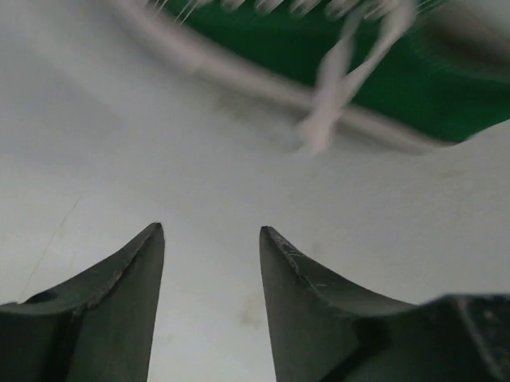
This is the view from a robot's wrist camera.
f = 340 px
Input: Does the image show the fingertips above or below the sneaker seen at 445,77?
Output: Below
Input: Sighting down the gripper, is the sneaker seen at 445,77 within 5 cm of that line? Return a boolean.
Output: False
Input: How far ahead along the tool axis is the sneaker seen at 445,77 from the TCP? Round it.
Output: 0.08 m
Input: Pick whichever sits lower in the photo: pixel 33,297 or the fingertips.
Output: Pixel 33,297
